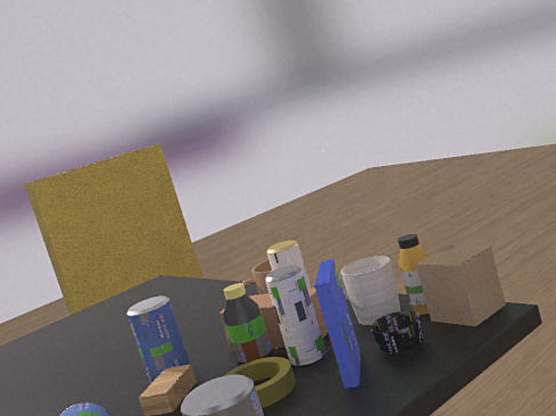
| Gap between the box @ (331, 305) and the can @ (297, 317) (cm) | 3.3 |
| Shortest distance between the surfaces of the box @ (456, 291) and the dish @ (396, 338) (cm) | 3.2 |
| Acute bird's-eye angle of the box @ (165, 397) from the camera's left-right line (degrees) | 74 |
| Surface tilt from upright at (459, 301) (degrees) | 0 |
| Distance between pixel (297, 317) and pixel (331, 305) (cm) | 11.7 |
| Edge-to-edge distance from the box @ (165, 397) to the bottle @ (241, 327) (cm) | 6.5 |
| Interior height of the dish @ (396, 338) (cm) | 2.7 |
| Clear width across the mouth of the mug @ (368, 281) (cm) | 7.3 |
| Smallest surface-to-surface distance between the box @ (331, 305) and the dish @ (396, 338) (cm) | 2.2 |
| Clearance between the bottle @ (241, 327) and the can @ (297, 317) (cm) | 3.6 |
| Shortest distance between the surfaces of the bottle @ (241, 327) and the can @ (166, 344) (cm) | 8.6 |
